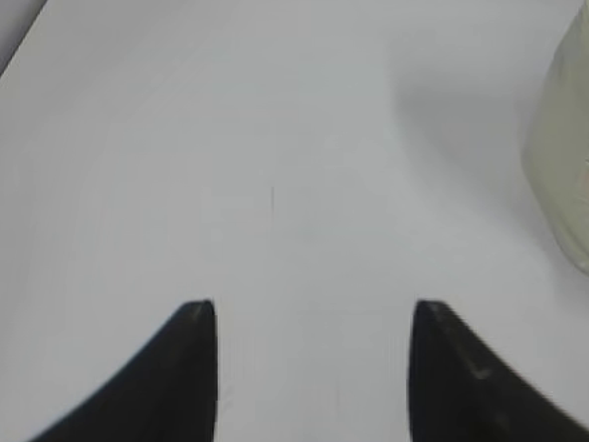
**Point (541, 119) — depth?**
466 mm

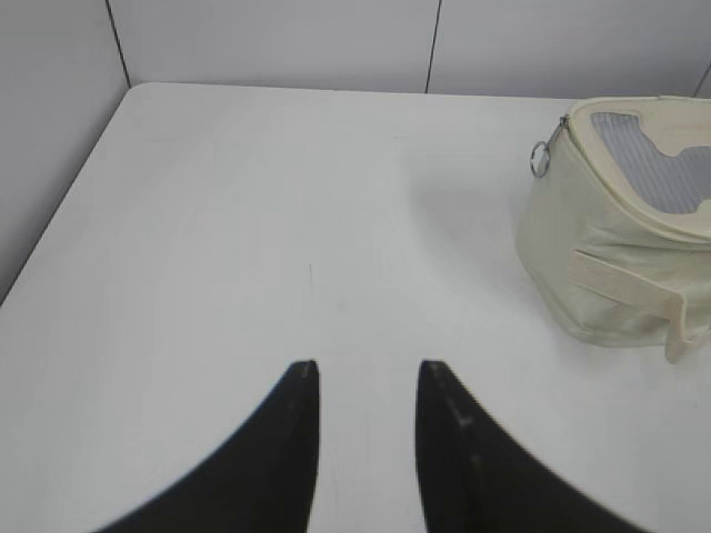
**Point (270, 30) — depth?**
691 mm

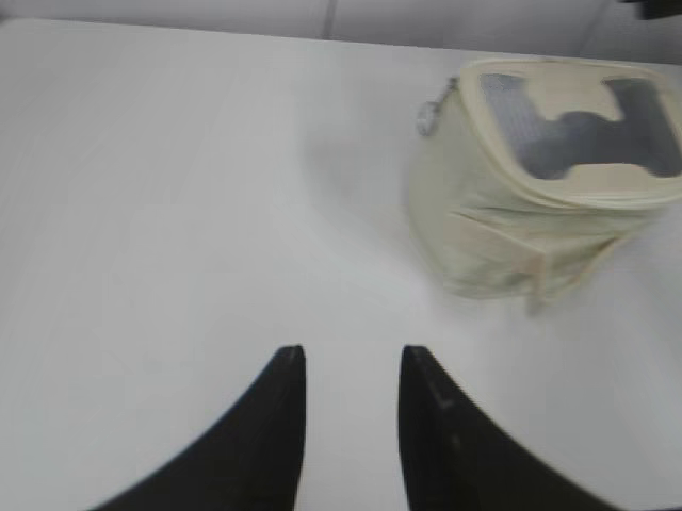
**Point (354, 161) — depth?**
544 mm

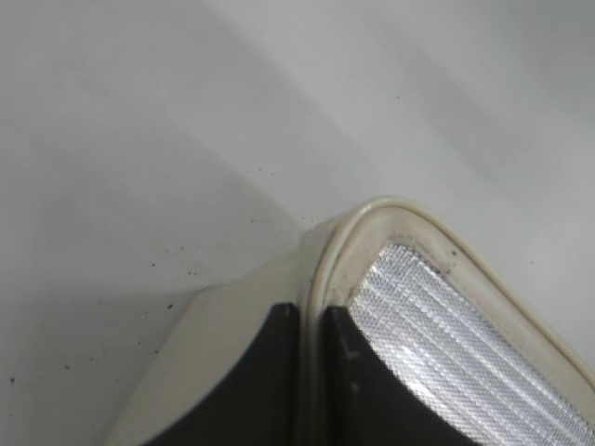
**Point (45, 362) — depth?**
214 mm

